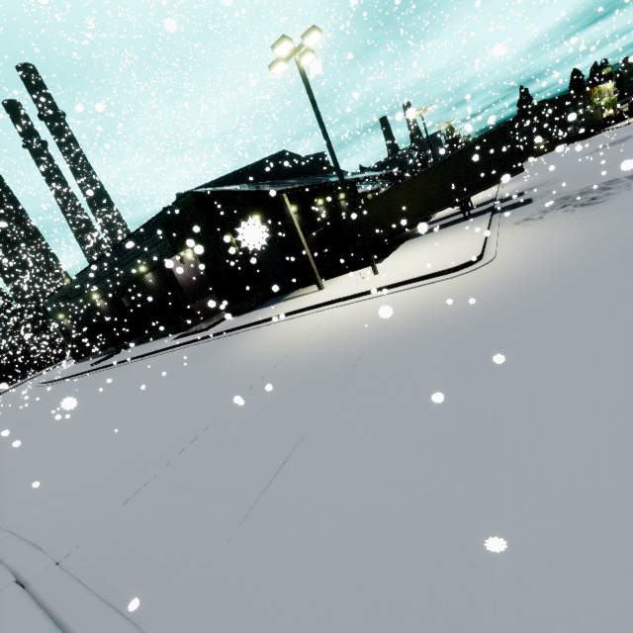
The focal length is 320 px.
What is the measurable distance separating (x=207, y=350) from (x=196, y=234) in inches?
320

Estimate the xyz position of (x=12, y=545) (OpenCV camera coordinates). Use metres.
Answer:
(-5.56, 4.18, 5.78)

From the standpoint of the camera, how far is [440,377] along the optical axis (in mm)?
5465

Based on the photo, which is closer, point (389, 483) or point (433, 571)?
point (433, 571)

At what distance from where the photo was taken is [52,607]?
158 inches

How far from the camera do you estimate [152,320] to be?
26188mm

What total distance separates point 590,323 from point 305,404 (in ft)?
17.0

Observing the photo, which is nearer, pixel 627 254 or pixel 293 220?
pixel 627 254

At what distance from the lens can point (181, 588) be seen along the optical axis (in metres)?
3.60

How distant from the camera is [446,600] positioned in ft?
8.32

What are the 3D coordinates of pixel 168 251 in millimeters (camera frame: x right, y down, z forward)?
(-10125, -4436, 21672)

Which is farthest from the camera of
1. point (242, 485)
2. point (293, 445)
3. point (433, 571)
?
point (293, 445)

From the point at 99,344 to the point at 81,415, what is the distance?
21486 mm

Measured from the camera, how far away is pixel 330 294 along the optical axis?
588 inches

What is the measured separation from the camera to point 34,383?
39.3 m

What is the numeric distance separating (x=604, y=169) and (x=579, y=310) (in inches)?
770

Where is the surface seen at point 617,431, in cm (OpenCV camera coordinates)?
(311, 119, 327)

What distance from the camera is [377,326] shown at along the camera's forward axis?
9.09 metres

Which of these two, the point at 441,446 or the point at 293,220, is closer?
the point at 441,446

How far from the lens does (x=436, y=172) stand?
63.5 ft

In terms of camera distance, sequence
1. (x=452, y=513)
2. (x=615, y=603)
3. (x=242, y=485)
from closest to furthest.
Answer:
(x=615, y=603) → (x=452, y=513) → (x=242, y=485)

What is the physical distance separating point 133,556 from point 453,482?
4.42 metres

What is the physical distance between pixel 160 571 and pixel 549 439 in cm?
490
